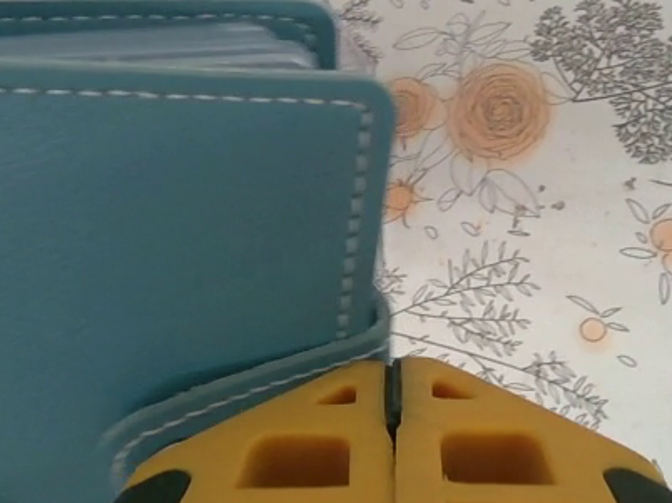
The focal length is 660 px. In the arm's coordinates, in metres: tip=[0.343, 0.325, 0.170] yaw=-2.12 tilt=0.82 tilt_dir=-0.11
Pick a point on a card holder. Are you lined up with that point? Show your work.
Card holder: at (112, 249)
Going straight down, the gripper lands at: (576, 357)
Gap right in the picture ~ -0.018 m
Gap up in the picture ~ 0.017 m
Picture right, in the arm's axes = (cos(yaw), sin(yaw)) = (cos(-2.12), sin(-2.12)) = (-0.522, -0.853)
Picture up, in the arm's axes = (-sin(yaw), cos(yaw)) = (0.853, -0.522)
Move = gap right * picture right + gap up * picture up = -0.018 * (-0.522, -0.853) + 0.017 * (0.853, -0.522) = (0.024, 0.006) m
Target = tip + move = (0.343, 0.325) + (0.024, 0.006) = (0.367, 0.331) m
Distance to move = sqrt(0.024**2 + 0.006**2) = 0.025 m
Lined up (within 0.02 m)? 0.025 >= 0.02, so no
